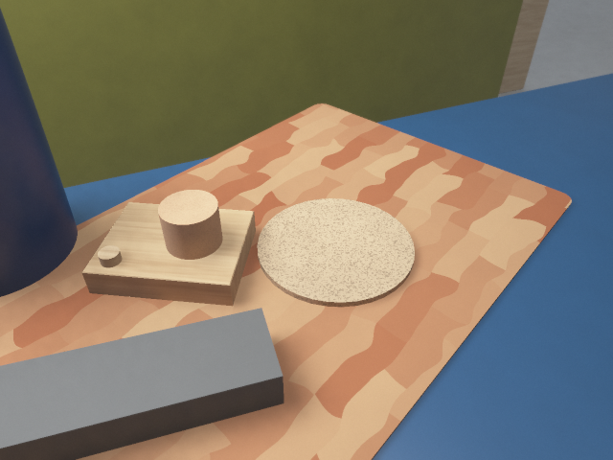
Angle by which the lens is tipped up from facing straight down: 51 deg
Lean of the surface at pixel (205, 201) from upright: 90 deg
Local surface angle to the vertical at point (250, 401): 0 deg
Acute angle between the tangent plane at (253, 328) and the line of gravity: 90 deg
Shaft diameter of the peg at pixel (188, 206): 35mm
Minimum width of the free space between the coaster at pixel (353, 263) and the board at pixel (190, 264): 5mm
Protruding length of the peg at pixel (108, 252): 7mm
